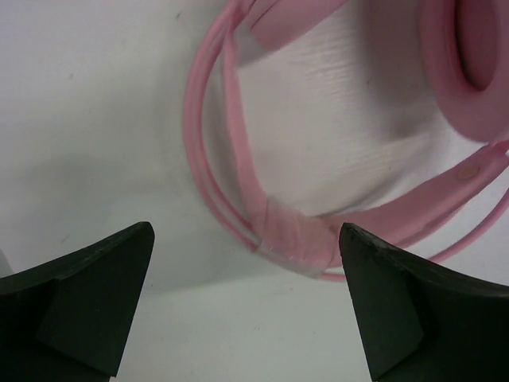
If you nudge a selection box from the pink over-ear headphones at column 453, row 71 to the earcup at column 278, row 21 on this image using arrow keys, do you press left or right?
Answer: Left
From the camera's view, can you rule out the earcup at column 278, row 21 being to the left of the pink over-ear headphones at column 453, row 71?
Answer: No
